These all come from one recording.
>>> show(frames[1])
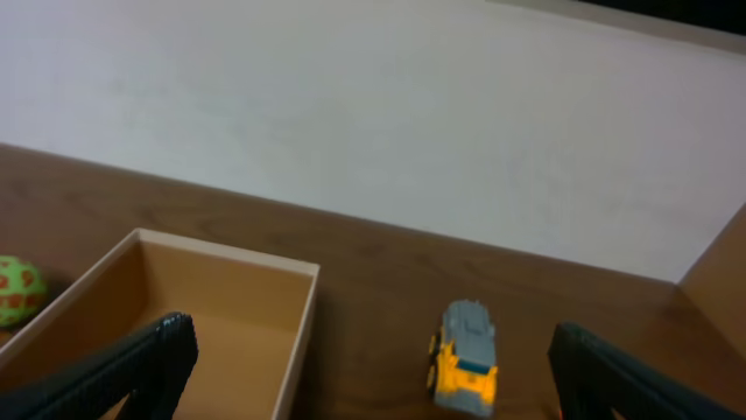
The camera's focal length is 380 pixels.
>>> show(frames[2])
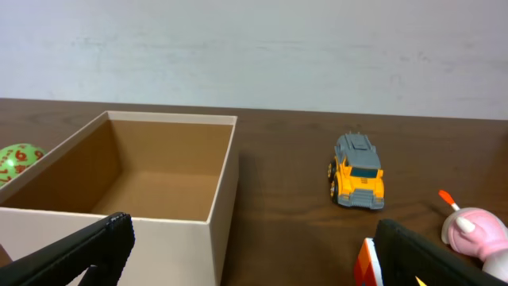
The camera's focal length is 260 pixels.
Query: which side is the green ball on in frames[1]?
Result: left
